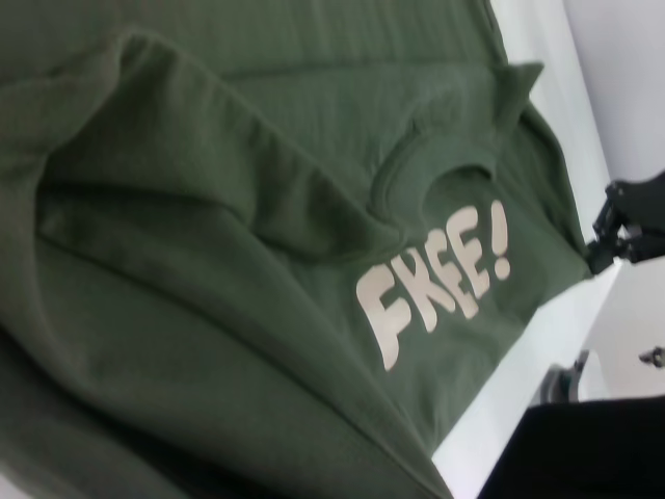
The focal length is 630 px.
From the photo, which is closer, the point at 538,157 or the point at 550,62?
the point at 538,157

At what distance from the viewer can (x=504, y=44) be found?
1.853 feet

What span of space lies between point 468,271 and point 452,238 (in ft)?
0.084

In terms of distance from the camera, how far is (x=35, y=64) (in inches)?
7.05

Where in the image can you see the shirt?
[208,260]

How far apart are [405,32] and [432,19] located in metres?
0.054

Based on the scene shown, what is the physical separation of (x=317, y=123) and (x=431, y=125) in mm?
126

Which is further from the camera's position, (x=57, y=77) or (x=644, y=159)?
(x=644, y=159)

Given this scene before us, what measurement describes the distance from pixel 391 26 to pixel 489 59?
165 millimetres

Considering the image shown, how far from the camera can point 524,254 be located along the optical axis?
488 mm

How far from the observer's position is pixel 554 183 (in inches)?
23.21

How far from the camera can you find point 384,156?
0.341 m

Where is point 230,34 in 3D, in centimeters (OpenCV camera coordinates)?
(-3.8, -8.7, 25.4)

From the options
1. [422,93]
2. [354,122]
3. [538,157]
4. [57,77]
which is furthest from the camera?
[538,157]

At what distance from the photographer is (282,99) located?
0.274 metres

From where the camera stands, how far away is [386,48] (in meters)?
0.368

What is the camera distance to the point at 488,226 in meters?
0.450

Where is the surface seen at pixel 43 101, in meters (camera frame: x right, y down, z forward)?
(-0.075, -0.041, 0.171)
